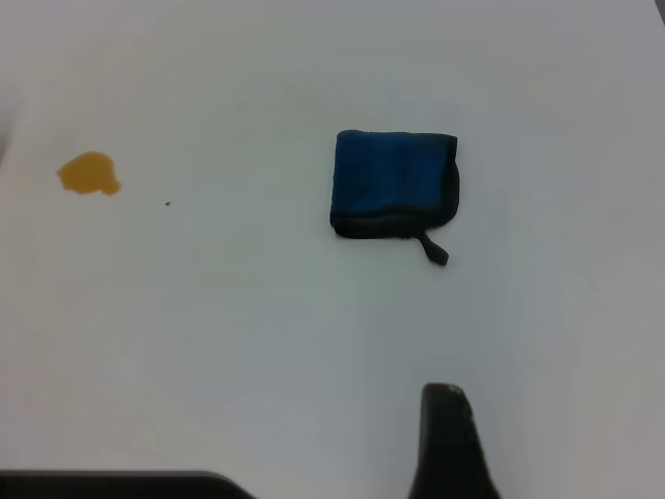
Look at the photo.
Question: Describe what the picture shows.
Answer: A folded dark blue and black cloth item lies on a pale surface with a yellow-brown patch and a small dark speck to its left, and black gripper fingers show at the bottom edge.

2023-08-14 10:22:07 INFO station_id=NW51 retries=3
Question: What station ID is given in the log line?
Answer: NW51

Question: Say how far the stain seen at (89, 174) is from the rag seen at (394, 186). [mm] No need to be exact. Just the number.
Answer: 295

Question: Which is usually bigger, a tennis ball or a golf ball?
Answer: A tennis ball is bigger than a golf ball.

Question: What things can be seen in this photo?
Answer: folded blue and black cloth item, yellow-brown patch, dark speck, black gripper fingers

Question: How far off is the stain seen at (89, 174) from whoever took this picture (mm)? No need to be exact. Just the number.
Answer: 616

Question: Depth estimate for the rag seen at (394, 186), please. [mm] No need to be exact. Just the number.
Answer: 565

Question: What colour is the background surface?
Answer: white or pale grey

